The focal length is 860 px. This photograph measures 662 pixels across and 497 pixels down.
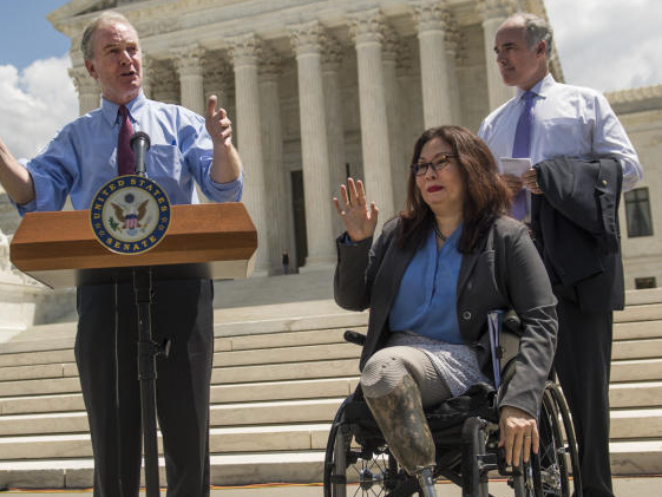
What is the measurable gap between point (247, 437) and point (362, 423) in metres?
4.64

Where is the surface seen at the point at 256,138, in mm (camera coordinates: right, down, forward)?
(-2613, -3838, 30018)

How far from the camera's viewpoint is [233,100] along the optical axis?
34.1 m

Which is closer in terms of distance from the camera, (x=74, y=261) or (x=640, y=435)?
(x=74, y=261)

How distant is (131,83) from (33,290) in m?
19.1

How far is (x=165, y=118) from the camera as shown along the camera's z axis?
151 inches

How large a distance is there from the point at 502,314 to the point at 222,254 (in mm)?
1084

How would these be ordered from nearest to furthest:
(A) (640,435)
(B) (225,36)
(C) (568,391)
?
1. (C) (568,391)
2. (A) (640,435)
3. (B) (225,36)

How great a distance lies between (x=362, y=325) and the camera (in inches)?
436

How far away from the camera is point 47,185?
3.66 m

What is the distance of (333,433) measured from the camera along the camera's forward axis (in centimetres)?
311

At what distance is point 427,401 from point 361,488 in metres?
0.50

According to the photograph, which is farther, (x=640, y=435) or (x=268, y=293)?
(x=268, y=293)

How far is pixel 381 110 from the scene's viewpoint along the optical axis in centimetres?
2848

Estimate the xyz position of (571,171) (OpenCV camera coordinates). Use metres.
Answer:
(1.17, -0.37, 4.29)

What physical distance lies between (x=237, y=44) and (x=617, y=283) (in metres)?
27.2

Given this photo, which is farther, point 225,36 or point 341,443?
point 225,36

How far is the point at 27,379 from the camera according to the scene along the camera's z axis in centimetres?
1089

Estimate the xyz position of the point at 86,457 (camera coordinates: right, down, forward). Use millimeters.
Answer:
(-2267, 1939, 7809)

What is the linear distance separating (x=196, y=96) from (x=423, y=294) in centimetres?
2821

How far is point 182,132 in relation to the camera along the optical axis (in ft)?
12.7

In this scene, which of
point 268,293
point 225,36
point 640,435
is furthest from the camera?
point 225,36

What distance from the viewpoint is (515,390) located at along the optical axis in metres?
2.91
